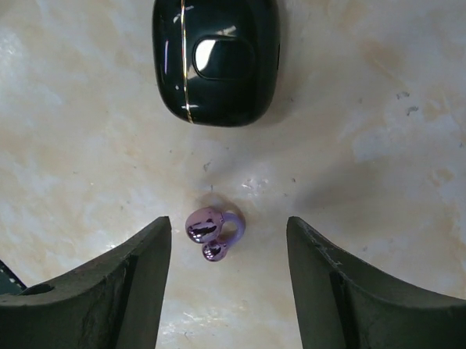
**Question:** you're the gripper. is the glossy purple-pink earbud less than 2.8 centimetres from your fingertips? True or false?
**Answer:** true

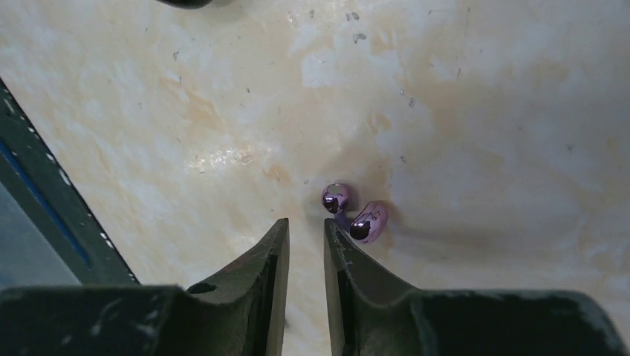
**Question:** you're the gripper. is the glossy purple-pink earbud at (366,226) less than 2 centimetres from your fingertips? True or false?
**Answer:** false

